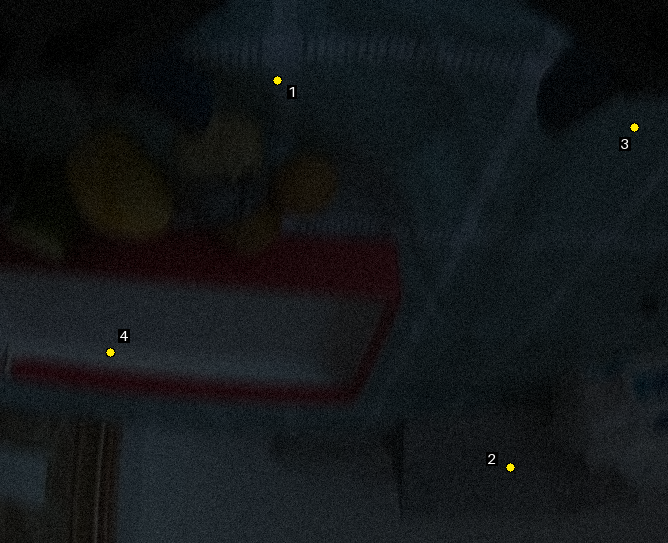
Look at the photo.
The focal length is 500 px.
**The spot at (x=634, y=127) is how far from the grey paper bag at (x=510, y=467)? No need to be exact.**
44 cm

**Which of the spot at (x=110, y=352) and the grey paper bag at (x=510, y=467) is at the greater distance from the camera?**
the grey paper bag at (x=510, y=467)

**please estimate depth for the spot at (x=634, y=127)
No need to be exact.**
18 cm

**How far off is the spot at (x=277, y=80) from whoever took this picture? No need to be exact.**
17 cm

